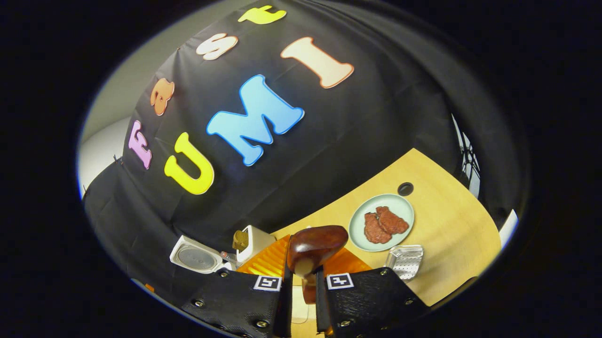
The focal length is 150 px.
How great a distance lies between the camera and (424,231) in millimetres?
269

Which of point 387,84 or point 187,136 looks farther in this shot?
point 187,136

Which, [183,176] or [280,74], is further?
[183,176]

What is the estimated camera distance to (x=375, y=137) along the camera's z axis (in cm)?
58.0

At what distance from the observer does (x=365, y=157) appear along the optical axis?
2.057 feet

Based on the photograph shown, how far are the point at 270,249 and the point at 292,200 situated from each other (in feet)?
2.083

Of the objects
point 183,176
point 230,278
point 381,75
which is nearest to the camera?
point 230,278

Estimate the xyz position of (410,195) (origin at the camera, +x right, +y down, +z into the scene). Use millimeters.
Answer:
(337, 85, 385)

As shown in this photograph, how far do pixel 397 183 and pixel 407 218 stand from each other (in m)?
0.173

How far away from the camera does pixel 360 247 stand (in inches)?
13.96

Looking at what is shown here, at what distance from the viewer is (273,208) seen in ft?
2.475

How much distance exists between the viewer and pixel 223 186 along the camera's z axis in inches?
27.25

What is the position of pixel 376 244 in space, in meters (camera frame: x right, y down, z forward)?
(0.204, 0.229, 0.338)

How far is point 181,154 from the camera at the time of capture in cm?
59.1

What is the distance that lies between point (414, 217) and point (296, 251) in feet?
1.371

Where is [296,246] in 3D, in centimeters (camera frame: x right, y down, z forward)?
(-0.4, 4.8, 7.6)

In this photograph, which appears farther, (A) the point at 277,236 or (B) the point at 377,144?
(A) the point at 277,236

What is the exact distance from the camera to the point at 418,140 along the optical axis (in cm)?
55.4

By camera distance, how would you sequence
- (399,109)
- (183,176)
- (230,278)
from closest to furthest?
(230,278) → (399,109) → (183,176)

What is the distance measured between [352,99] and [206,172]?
2.470 ft

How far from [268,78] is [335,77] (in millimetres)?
266

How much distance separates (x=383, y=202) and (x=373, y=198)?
1.51 inches

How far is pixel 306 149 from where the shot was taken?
0.624 meters
